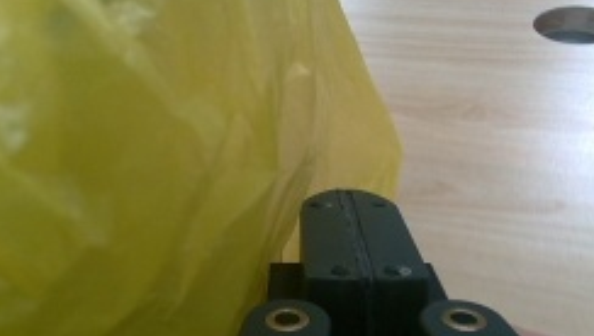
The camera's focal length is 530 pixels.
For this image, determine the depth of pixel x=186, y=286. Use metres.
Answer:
Somewhere near 0.085 metres.
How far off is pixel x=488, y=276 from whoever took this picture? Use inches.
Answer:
Depth: 8.1 inches.
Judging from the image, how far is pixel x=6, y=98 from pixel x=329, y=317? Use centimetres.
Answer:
approx 5.3 centimetres
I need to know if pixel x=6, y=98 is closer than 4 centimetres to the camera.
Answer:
no
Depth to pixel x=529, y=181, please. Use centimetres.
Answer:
Its depth is about 23.9 centimetres.
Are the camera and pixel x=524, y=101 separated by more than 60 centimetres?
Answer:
no
